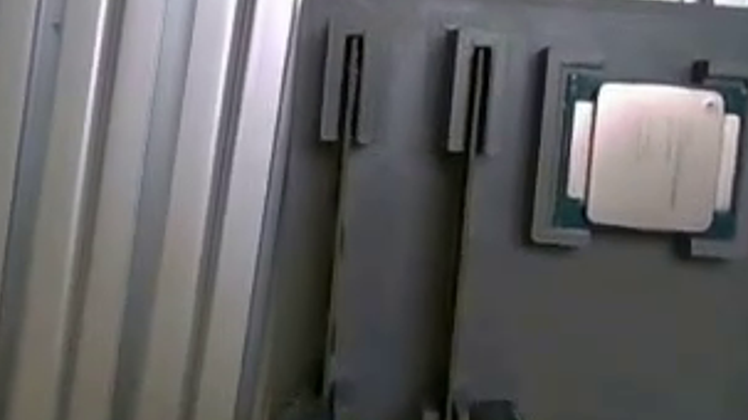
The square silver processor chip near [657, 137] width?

Edge to edge, the square silver processor chip near [657, 137] spans 3.9 cm.

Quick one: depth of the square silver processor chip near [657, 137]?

Relative to the camera, the square silver processor chip near [657, 137] sits at a depth of 28.2 cm.

